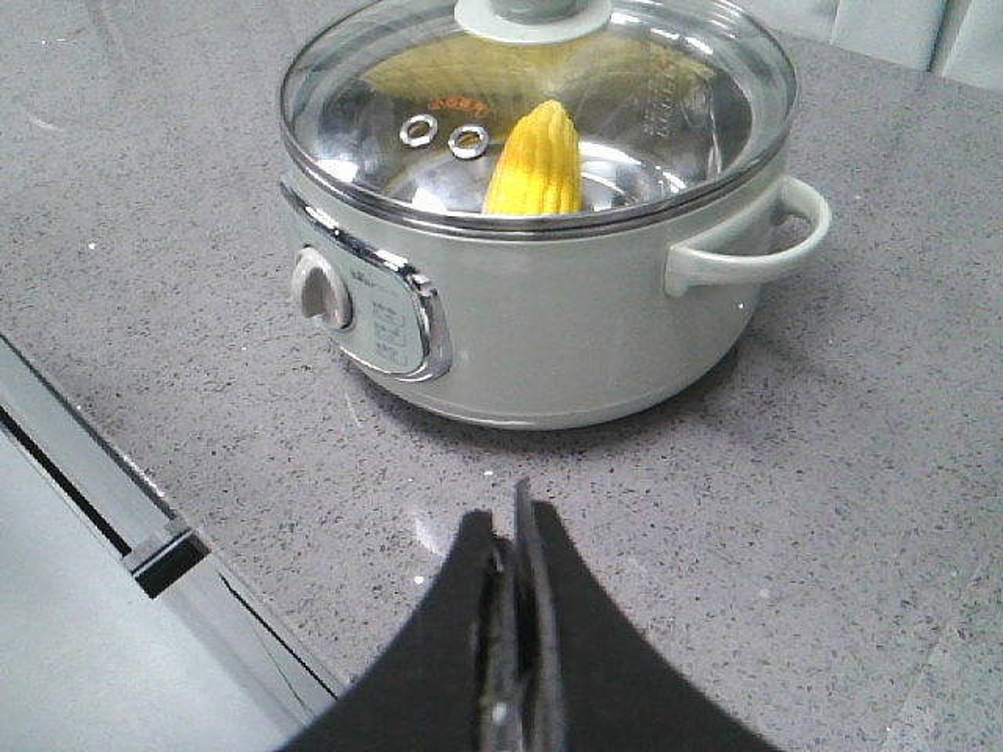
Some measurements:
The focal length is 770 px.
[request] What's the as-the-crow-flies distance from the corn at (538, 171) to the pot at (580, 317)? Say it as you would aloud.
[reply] Five inches.
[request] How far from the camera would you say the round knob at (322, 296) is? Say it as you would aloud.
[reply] Fourteen inches.
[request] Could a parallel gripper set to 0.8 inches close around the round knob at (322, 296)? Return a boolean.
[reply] False
